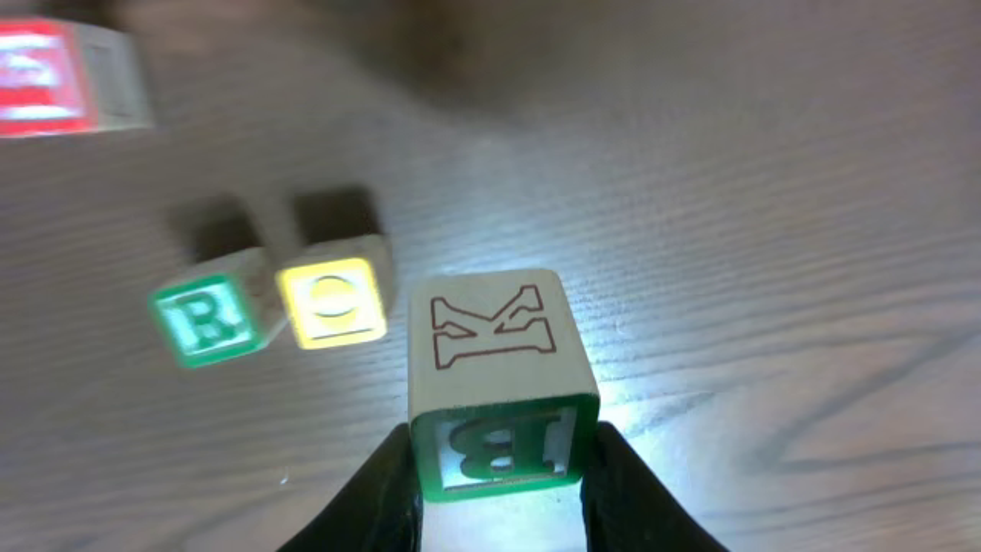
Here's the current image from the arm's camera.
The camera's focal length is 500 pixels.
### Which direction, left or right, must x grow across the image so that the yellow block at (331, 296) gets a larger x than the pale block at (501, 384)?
Left

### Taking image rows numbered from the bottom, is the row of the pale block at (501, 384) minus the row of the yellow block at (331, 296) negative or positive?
Negative

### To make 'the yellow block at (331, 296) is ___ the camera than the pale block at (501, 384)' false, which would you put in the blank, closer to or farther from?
Closer to

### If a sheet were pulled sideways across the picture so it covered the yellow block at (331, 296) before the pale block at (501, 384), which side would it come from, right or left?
Left

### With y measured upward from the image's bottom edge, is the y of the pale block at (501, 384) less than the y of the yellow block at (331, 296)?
Yes

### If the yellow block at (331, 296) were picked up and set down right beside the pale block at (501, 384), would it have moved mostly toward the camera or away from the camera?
Toward the camera

